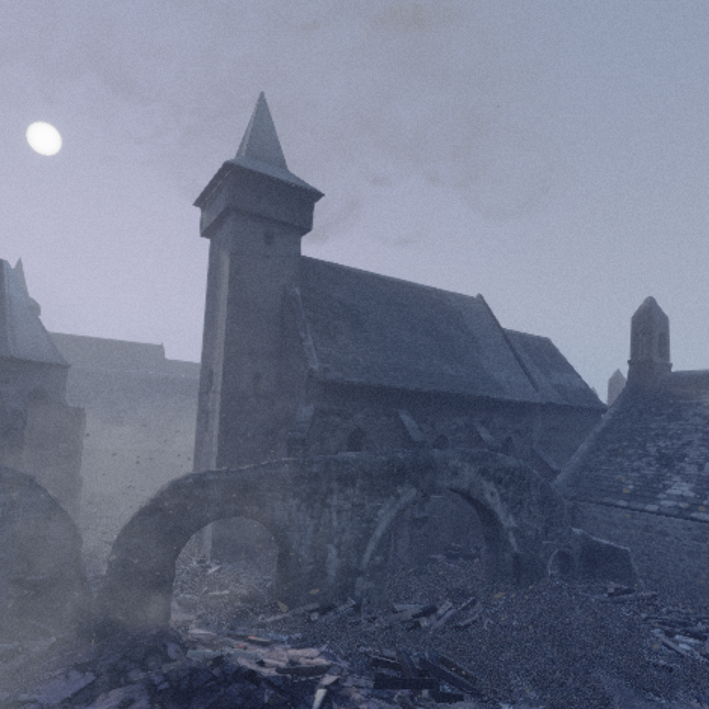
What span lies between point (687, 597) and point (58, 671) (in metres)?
18.3

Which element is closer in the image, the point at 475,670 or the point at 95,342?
the point at 475,670

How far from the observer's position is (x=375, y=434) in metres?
19.2

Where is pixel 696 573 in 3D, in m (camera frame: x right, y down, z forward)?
(12.41, 8.01, 17.28)

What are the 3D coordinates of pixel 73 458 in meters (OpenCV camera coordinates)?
(-12.92, 4.82, 21.60)

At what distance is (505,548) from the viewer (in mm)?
16231

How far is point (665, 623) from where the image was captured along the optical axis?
13962 millimetres

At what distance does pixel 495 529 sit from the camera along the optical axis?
16.3m

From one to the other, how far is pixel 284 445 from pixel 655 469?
15548 mm

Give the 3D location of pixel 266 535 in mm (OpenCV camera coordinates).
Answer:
(-3515, 7268, 18708)

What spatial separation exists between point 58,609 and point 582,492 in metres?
20.2

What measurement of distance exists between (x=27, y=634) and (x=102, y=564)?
6.23 m

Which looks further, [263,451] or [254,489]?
[263,451]

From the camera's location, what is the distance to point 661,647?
12.5 meters

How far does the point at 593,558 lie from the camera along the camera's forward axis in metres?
18.0

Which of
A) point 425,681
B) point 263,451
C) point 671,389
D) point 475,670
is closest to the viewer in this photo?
point 425,681

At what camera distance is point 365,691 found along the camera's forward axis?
934 centimetres

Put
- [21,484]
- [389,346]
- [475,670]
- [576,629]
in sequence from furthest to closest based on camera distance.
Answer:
1. [389,346]
2. [576,629]
3. [21,484]
4. [475,670]

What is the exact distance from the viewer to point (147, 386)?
4063 centimetres

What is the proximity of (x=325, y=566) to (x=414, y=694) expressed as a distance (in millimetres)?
4337

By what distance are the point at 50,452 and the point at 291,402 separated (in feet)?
38.9

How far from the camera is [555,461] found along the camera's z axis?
25670 millimetres

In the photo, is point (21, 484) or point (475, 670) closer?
point (475, 670)
